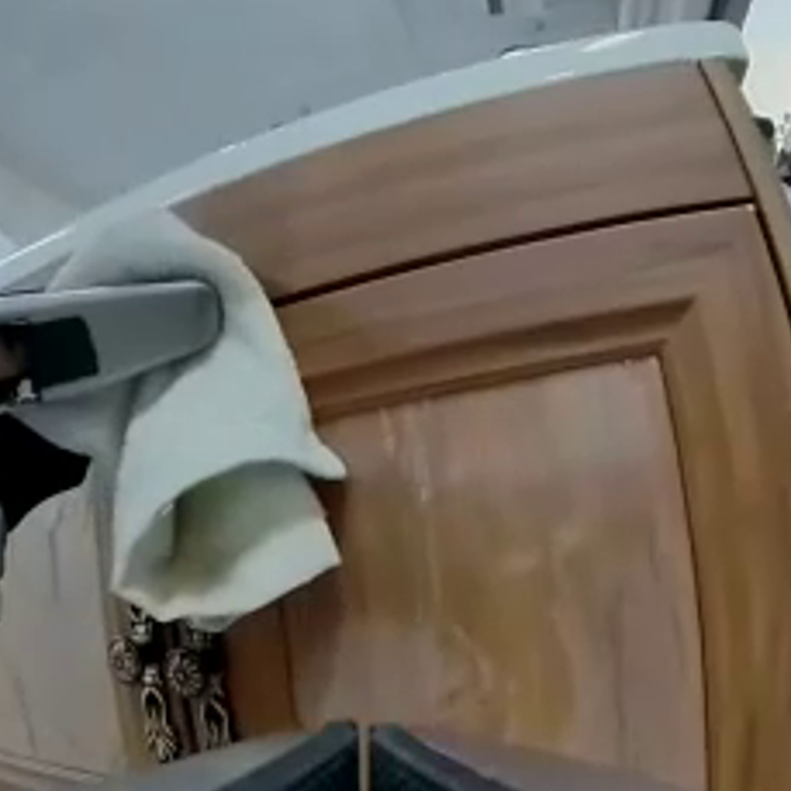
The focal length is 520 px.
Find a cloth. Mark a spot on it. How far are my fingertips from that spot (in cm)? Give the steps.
Where the fingertips would meet: pixel (333, 704), depth ≈ 10.7 cm
Cloth: pixel (208, 450), depth ≈ 17.5 cm
Ahead = object depth - fingertip depth = 17.5 - 10.7 = 6.8 cm
Right of the fingertips ≈ -4.7 cm
Down from the fingertips ≈ -5.7 cm
Total distance = √(ahead² + right² + down²) = √(6.8² + (-4.7)² + (-5.7)²) = 10.0 cm
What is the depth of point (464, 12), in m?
5.036
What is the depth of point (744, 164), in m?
0.161
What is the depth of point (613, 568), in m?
0.183
